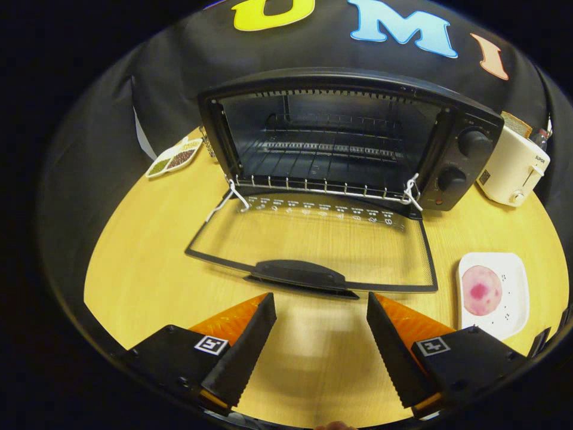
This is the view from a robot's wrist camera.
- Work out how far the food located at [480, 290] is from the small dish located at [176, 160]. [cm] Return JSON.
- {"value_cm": 65}
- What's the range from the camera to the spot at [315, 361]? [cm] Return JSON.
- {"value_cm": 14}
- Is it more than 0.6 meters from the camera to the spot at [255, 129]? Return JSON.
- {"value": false}
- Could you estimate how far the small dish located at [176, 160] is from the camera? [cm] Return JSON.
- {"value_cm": 42}
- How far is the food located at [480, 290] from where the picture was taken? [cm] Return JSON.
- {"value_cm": 13}
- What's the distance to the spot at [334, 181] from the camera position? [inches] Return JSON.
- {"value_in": 9}
